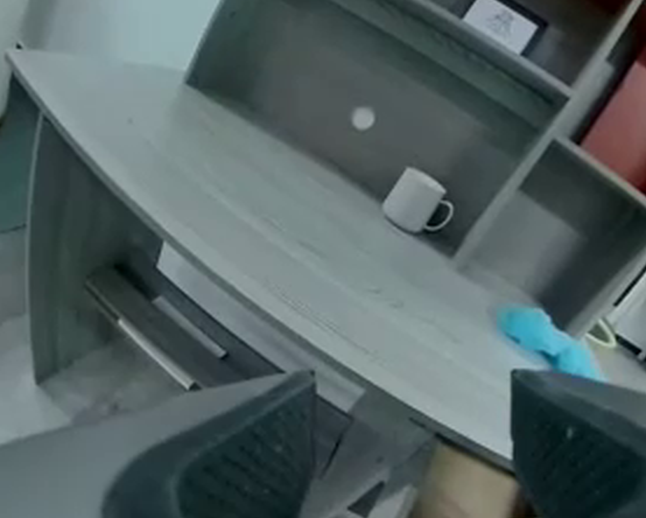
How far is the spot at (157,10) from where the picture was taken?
Around 805 millimetres
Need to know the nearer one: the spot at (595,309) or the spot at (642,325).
The spot at (595,309)
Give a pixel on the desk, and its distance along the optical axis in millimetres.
(213,199), 399 millimetres
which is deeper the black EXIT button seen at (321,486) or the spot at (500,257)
The camera can't see the black EXIT button from here.
